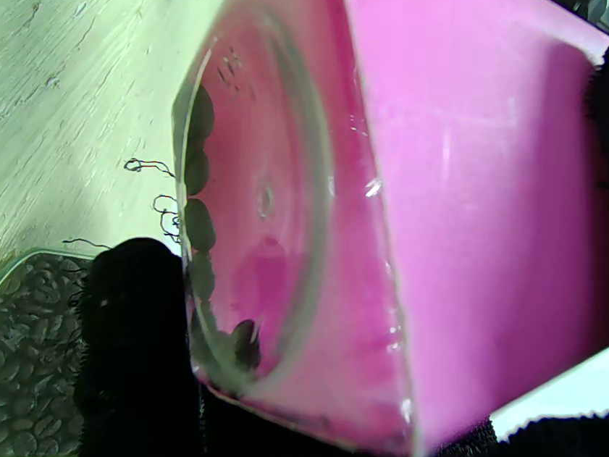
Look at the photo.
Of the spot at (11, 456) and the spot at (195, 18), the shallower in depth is the spot at (11, 456).
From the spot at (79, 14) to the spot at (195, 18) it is 33.8 cm.
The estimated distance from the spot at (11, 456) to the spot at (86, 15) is 22.2 cm.
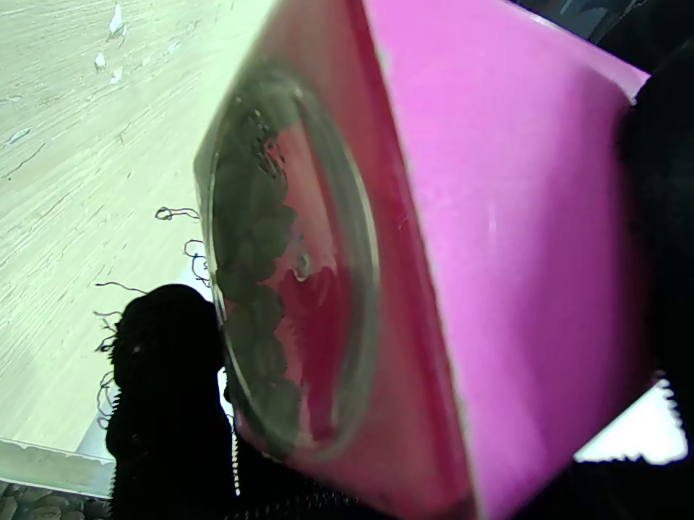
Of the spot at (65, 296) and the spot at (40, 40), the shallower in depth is the spot at (40, 40).
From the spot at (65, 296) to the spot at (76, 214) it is 6.5 cm.
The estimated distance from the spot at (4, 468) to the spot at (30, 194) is 13.3 cm.
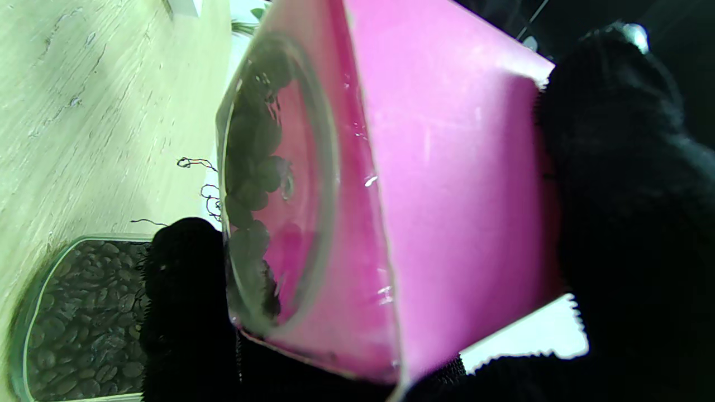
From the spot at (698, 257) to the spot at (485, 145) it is 3.8 cm.
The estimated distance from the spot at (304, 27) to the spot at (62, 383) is 20.8 cm.
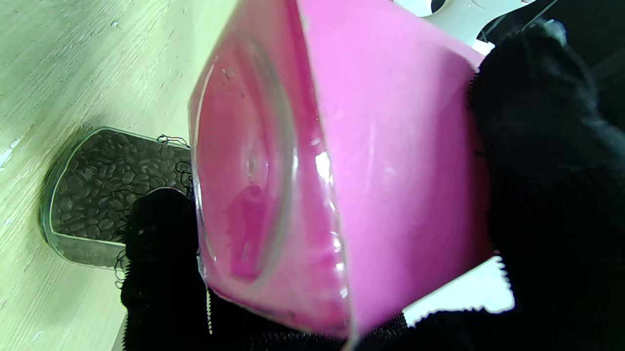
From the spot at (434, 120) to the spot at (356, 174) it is 2.7 cm.
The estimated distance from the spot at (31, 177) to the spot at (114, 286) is 24.4 cm.
